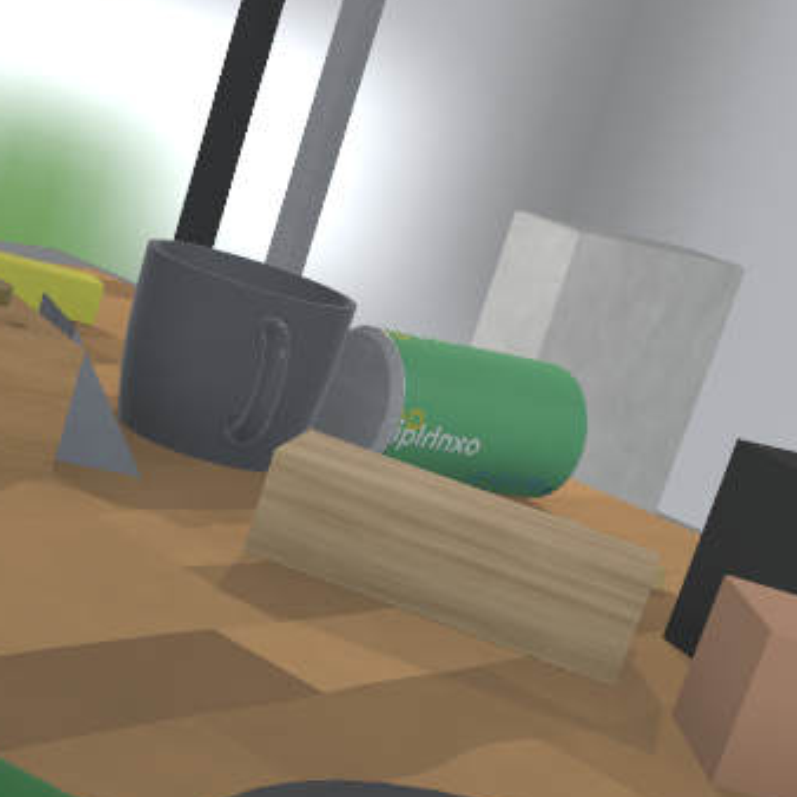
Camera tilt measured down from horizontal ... 9°
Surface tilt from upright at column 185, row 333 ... 3°
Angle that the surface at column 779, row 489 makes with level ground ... 90°
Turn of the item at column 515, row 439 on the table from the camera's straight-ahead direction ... 51°
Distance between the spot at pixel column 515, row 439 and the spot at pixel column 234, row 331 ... 161 millimeters
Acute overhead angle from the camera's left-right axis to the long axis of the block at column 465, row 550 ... 11°
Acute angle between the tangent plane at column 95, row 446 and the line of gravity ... 0°
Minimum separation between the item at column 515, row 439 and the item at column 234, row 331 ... 13 millimeters
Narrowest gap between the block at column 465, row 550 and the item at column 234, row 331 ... 36 millimeters
